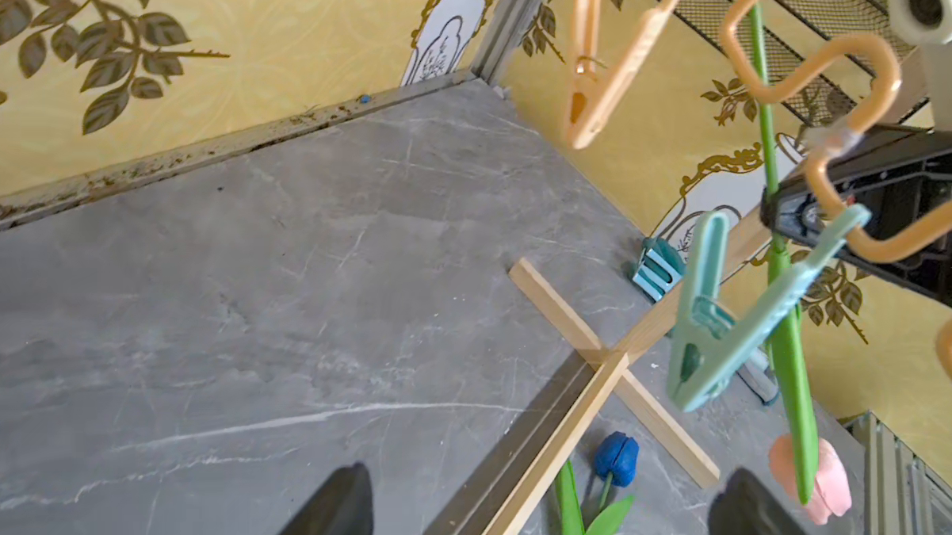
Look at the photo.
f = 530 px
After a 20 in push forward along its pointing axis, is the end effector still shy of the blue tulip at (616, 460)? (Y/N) N
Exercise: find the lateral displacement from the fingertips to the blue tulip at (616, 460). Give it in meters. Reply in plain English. The left/right displacement of the blue tulip at (616, 460) relative to the tool tip is 0.071 m to the right.
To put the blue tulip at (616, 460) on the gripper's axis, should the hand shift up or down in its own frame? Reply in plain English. For pointing at the blue tulip at (616, 460), the required vertical shift in the tool frame is down.
